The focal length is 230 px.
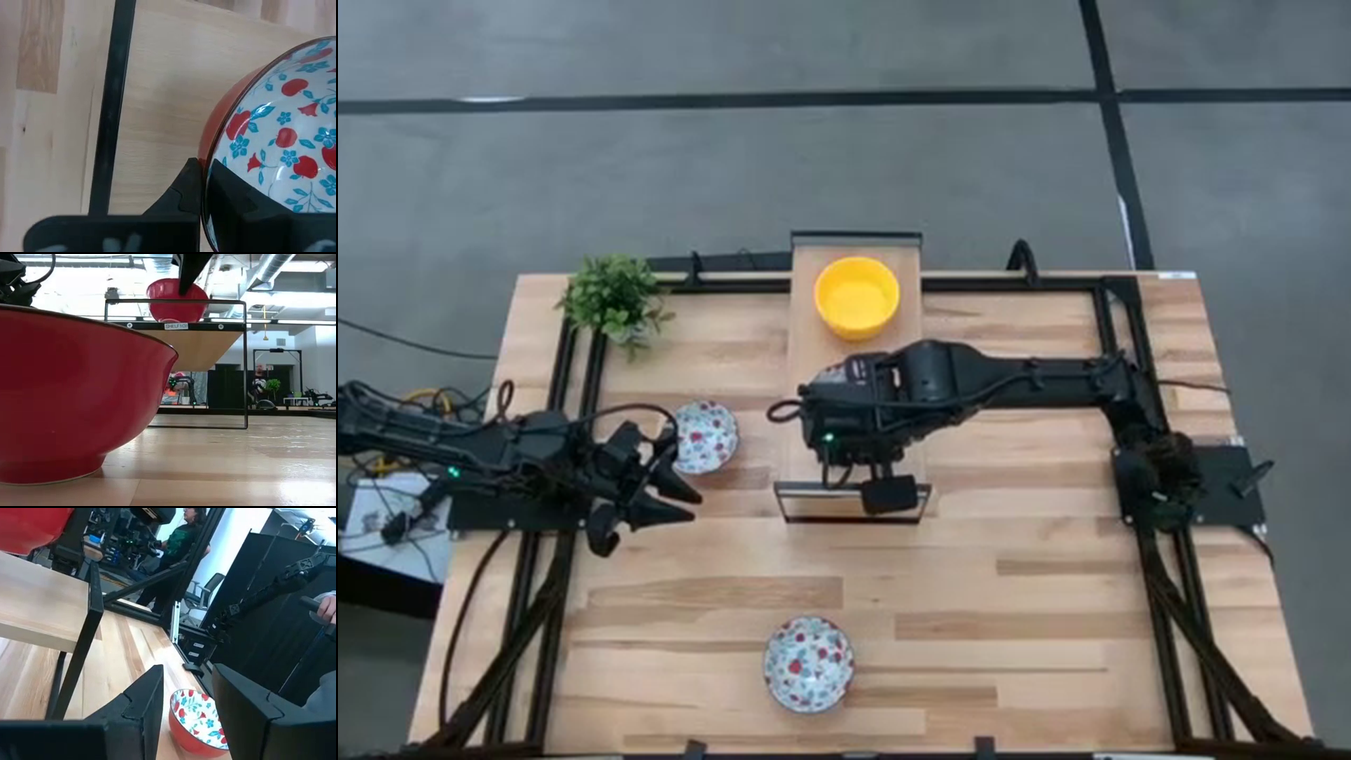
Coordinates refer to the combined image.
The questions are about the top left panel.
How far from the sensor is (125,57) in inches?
12.05

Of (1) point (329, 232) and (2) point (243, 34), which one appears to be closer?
(1) point (329, 232)

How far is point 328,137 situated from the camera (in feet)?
0.470

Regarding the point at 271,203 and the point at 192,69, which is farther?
the point at 192,69

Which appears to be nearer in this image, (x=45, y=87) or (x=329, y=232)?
(x=329, y=232)

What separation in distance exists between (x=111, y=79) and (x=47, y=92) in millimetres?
81

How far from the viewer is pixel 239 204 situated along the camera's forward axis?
0.203ft

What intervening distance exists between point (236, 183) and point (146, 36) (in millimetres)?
275

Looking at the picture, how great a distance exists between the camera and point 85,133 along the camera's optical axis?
0.308 meters

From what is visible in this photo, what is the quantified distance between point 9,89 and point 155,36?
194mm

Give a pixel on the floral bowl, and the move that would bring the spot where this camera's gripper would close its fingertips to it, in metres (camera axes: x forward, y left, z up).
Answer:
(304,133), offset (0.036, -0.073, 0.014)

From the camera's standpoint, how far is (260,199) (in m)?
0.064

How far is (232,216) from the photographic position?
63 millimetres

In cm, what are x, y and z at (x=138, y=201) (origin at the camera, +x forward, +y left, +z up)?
(32.8, 4.2, -10.8)

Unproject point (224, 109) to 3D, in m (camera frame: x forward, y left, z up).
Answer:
(0.098, -0.025, 0.007)

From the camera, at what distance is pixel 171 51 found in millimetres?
315

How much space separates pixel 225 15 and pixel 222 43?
0.130 feet

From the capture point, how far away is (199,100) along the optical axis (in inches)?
12.91
